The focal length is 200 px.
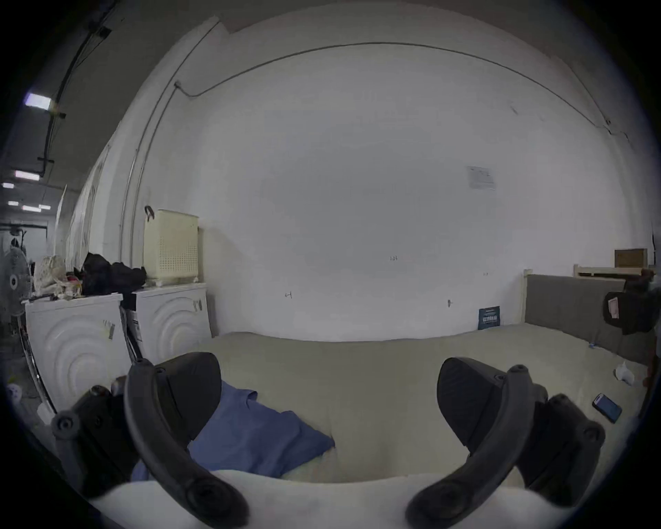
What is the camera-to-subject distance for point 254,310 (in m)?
1.23

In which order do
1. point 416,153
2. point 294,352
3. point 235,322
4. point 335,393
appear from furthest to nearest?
point 235,322 → point 416,153 → point 294,352 → point 335,393

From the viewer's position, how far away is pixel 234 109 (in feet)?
4.29

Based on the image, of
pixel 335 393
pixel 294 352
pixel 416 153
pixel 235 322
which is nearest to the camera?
pixel 335 393

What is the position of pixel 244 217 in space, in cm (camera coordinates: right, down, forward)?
(-60.2, -33.3, 125.3)

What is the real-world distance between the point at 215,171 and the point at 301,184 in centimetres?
82.4

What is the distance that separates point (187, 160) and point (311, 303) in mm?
1831

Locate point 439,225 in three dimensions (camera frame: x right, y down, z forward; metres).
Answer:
(0.644, -0.234, 1.028)

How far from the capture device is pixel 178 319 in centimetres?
88.9

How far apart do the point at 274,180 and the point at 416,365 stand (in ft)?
4.39

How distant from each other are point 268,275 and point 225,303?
435 mm

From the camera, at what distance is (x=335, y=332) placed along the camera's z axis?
1126 millimetres

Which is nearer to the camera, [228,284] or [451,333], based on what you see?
[451,333]

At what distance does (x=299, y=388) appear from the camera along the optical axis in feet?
1.92

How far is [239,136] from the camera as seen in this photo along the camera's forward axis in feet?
4.21

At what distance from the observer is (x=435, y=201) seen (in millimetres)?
1030

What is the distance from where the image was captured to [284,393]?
55.1 centimetres

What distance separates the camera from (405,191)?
1.06 meters

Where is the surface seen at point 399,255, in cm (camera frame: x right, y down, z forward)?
(39.2, -5.8, 107.2)

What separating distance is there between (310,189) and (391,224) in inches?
21.34

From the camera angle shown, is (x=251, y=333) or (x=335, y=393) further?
(x=251, y=333)

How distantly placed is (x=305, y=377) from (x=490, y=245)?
49.88 inches

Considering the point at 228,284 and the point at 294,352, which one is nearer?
the point at 294,352
